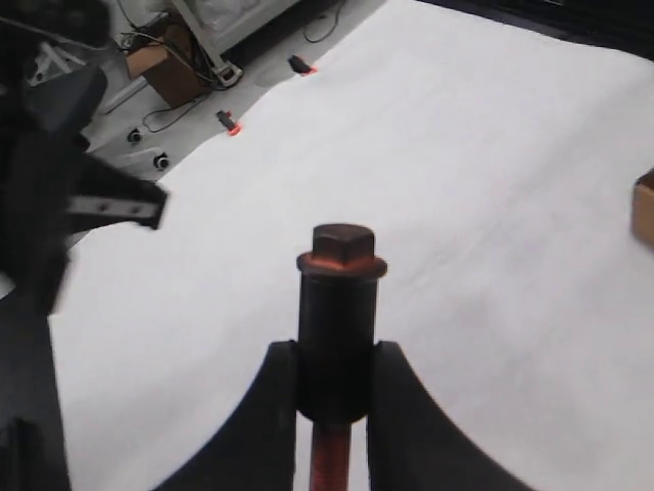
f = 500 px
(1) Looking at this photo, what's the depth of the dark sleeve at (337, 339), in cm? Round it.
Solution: The depth is 11 cm.
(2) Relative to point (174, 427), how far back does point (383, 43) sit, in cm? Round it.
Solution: 20 cm more distance.
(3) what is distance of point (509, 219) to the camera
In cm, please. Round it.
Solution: Depth: 40 cm.
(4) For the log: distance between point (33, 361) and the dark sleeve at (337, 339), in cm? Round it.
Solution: 56 cm
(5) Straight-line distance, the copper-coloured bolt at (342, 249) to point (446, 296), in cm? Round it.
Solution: Roughly 29 cm.
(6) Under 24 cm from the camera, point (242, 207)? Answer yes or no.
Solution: No
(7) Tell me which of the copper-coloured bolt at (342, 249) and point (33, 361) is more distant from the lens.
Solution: Point (33, 361) lies farther out.
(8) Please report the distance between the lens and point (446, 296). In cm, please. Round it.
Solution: It's 38 cm away.
